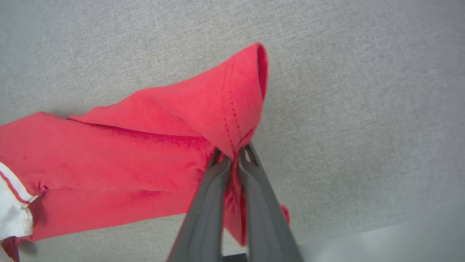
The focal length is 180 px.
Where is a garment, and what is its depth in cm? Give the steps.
Pixel: (109, 165)
Opposite edges: (121, 101), (157, 216)
Span in the image = sqrt((157 - 121)^2 + (216 - 101)^2) = 121 px
Actual span ≈ 12.6 cm
Distance from the camera = focal length * actual span / span in the image = 180 * 12.6 / 121 = 18.7 cm
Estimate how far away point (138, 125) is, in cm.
16.9
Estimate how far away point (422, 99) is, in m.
0.152
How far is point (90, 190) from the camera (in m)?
0.191
